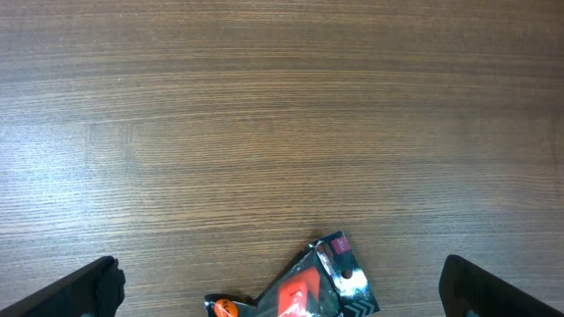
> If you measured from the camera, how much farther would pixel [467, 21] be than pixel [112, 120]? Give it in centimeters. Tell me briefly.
by 6.5 cm
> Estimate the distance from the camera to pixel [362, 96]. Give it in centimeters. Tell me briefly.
Looks like 33.2 cm.
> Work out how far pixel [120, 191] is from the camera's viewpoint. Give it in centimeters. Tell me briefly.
28.8 cm, roughly.
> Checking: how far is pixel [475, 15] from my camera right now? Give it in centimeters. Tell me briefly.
Roughly 36.6 cm.
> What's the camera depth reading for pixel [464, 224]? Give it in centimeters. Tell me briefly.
Estimated at 32.2 cm.
